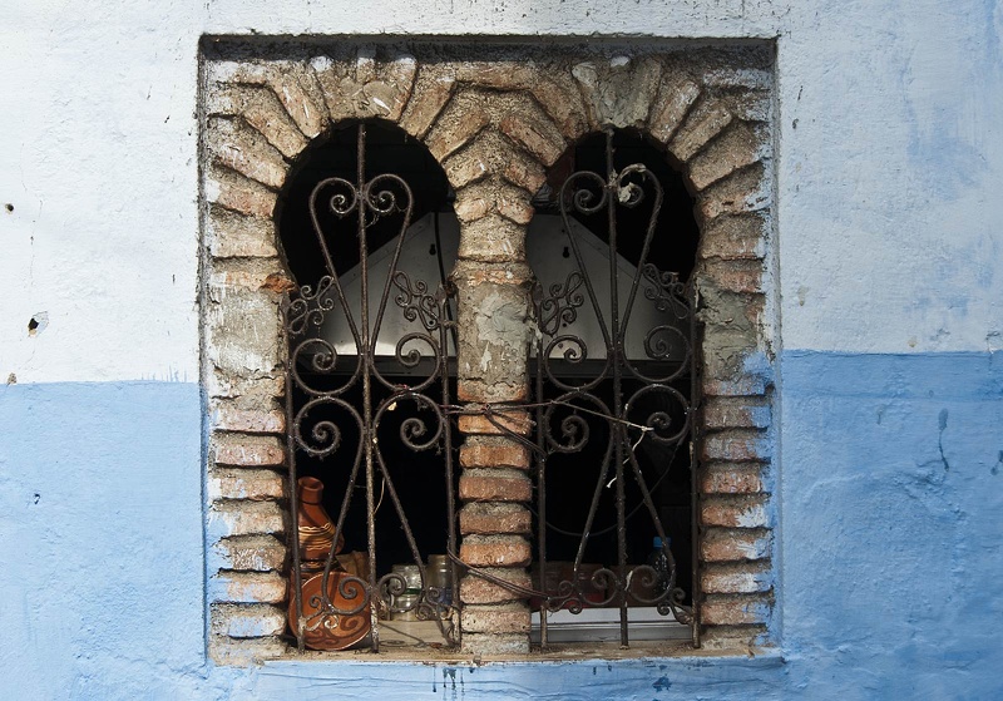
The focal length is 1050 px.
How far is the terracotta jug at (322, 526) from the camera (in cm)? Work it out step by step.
Endpoints: (315, 477), (320, 563)
Actual span ≈ 27.8 cm
Apparent span = √((320 - 315)² + (563 - 477)²) = 86 px
Depth = focal length · actual span / apparent span = 1050 · 27.8 / 86 = 339.4 cm
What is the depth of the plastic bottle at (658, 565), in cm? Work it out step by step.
Endpoints: (656, 535), (660, 595)
Actual span ≈ 20.8 cm
Apparent span = √((660 - 656)² + (595 - 535)²) = 60 px
Depth = focal length · actual span / apparent span = 1050 · 20.8 / 60 = 364.0 cm
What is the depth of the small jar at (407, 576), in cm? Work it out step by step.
Endpoints: (392, 572), (420, 572)
Actual span ≈ 9.9 cm
Apparent span = 420 - 392 = 28 px
Depth = focal length · actual span / apparent span = 1050 · 9.9 / 28 = 371.2 cm
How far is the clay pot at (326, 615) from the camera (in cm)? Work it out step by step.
Endpoints: (287, 611), (370, 611)
Actual span ≈ 26.0 cm
Apparent span = 370 - 287 = 83 px
Depth = focal length · actual span / apparent span = 1050 · 26.0 / 83 = 328.9 cm
